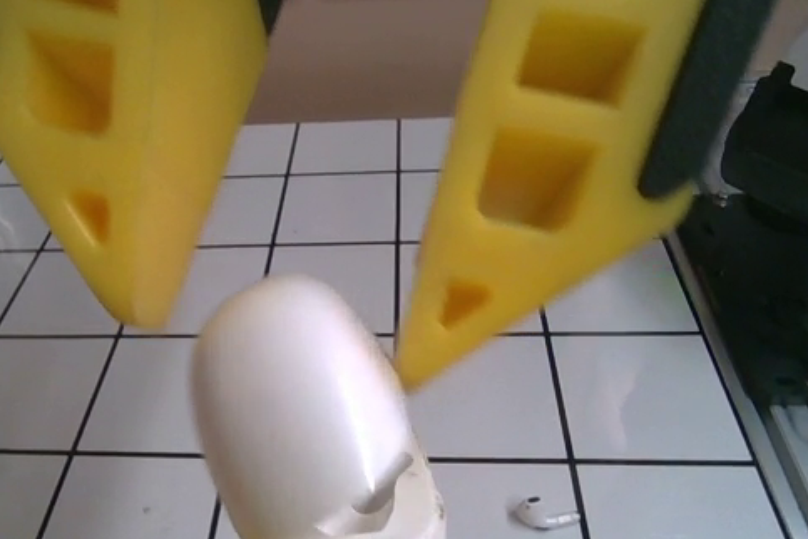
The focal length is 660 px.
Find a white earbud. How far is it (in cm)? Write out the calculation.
Pixel: (534, 513)
Edges: (518, 505), (569, 525)
Size in the image = √((569 − 518)² + (525 − 505)²) = 55 px
True size ≈ 2.8 cm
Depth = focal length × true size / size in the image = 660 × 2.8 / 55 = 33.6 cm
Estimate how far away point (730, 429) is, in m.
0.380
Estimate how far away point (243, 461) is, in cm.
6.1
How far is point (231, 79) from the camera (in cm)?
10.1
